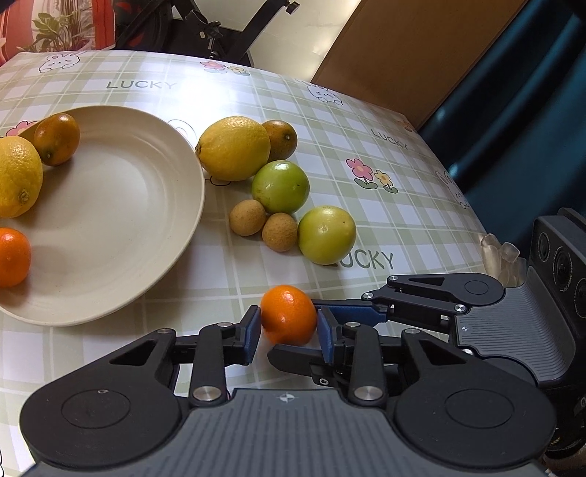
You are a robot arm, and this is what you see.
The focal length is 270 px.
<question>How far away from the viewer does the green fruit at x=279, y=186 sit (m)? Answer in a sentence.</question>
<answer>Relative to the camera, the green fruit at x=279, y=186 sits at a depth of 0.20 m.</answer>
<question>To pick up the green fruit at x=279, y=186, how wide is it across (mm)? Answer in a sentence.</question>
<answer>To grasp the green fruit at x=279, y=186, the gripper must open about 43 mm.</answer>
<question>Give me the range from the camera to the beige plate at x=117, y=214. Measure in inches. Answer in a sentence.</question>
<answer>The z-distance from the camera to the beige plate at x=117, y=214 is 7 in.</answer>
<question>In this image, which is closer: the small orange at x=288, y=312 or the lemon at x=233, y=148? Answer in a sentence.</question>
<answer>For the small orange at x=288, y=312 versus the lemon at x=233, y=148, closer to the camera is the small orange.</answer>
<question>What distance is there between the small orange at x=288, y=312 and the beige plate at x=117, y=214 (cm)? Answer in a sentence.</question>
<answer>A straight line from the small orange at x=288, y=312 to the beige plate at x=117, y=214 would be 14 cm long.</answer>
